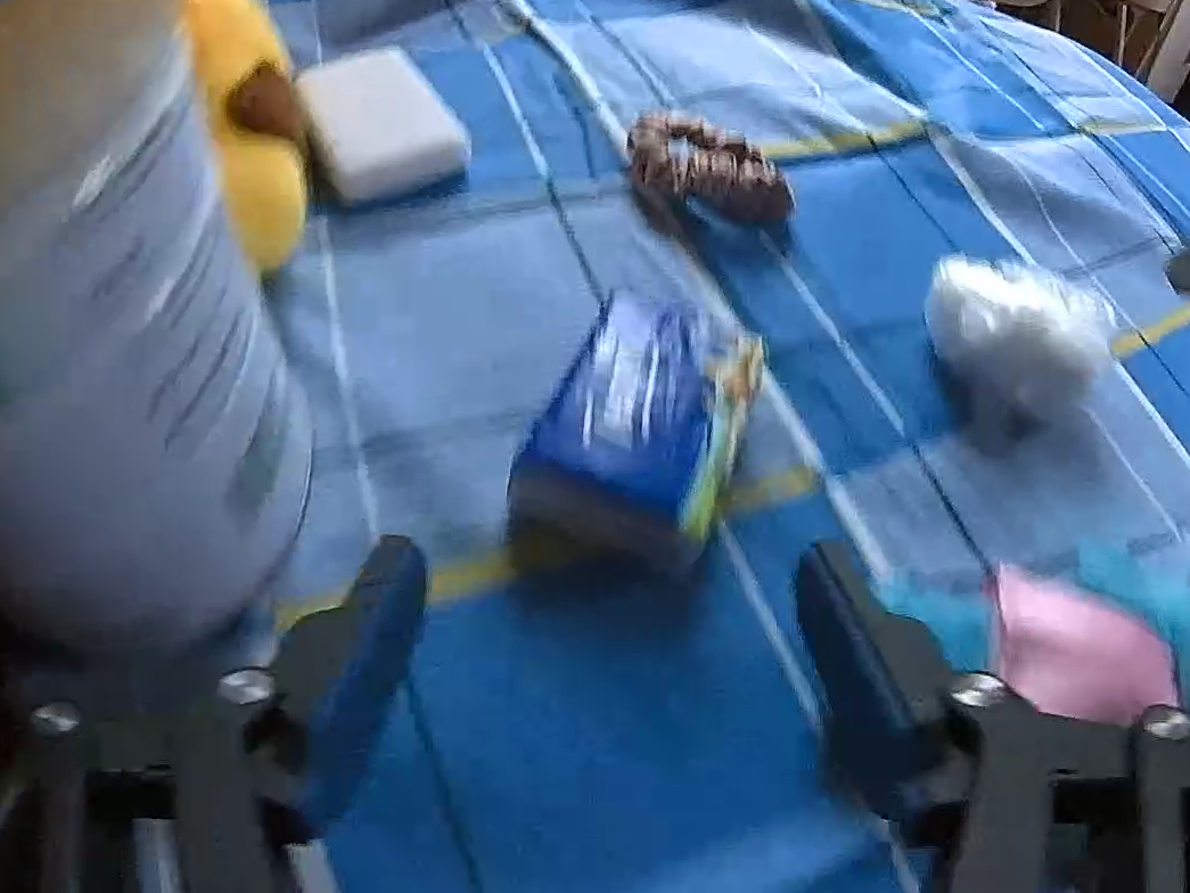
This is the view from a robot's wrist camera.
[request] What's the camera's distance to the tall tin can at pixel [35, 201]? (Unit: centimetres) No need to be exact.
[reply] 7 cm
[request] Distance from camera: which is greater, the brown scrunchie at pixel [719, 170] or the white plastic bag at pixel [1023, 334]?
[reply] the brown scrunchie
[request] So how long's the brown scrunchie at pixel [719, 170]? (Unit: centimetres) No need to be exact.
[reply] 7 cm
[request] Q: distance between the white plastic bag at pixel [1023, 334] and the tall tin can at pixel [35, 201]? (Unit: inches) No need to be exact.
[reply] 11 in
